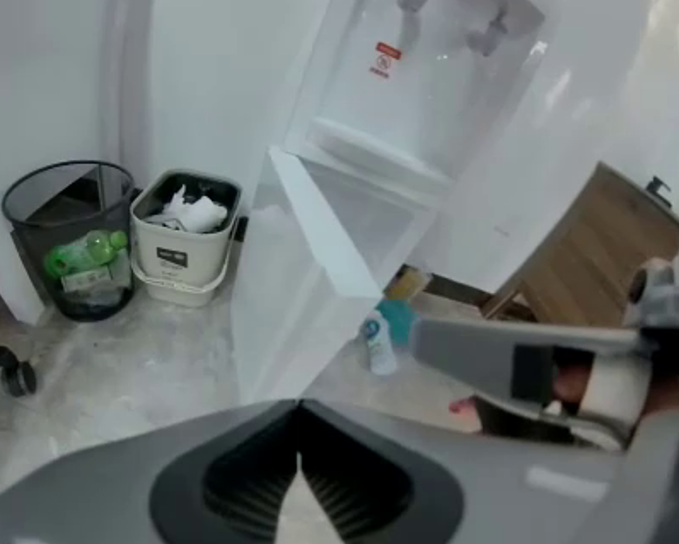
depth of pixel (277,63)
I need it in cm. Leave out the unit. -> 44.6
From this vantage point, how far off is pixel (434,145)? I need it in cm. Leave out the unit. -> 37.1
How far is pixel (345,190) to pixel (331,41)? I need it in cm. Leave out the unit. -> 20.2
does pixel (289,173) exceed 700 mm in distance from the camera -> no
